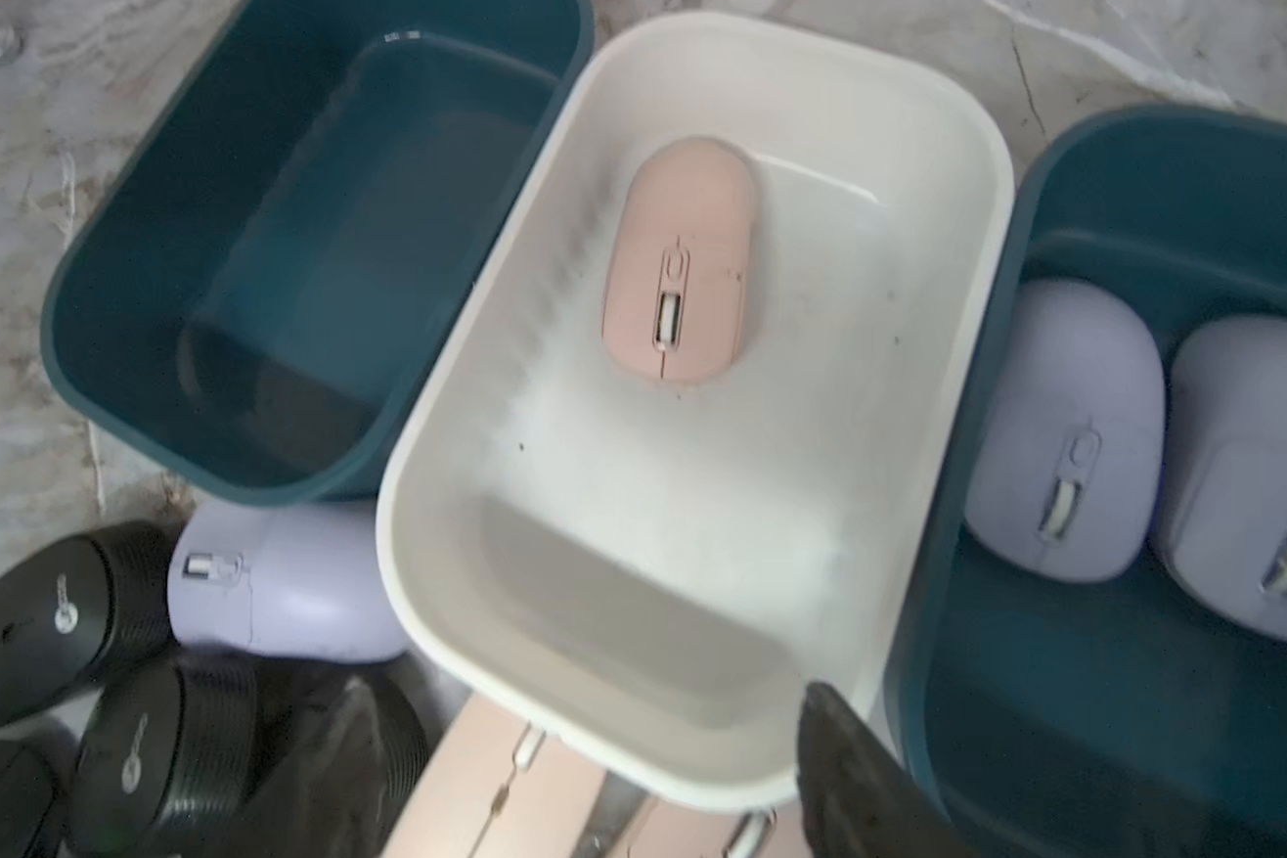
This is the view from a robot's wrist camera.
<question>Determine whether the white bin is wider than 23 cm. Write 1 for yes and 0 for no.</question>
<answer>0</answer>
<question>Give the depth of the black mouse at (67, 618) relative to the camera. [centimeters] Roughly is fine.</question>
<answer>roughly 26 cm</answer>
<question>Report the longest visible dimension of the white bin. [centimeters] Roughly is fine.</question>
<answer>roughly 25 cm</answer>
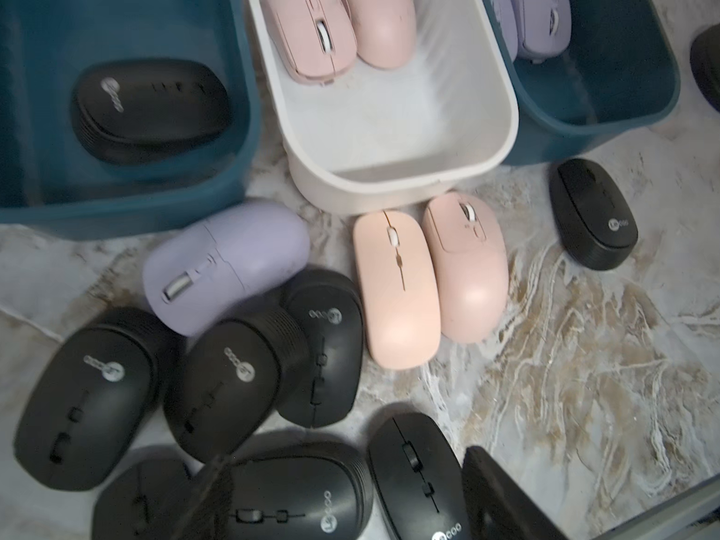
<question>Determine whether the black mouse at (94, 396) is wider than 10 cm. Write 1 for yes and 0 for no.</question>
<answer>0</answer>
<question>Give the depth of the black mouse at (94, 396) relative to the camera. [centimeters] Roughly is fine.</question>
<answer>roughly 17 cm</answer>
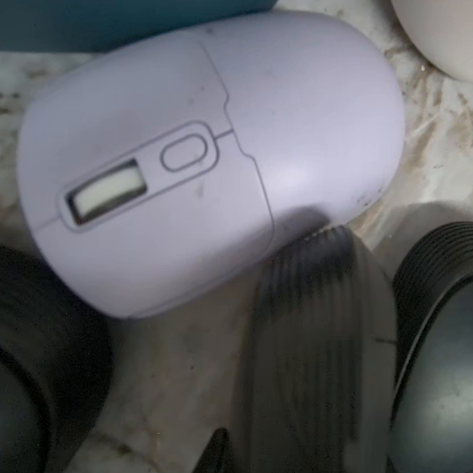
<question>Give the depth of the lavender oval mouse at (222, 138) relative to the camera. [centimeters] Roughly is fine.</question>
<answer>roughly 8 cm</answer>
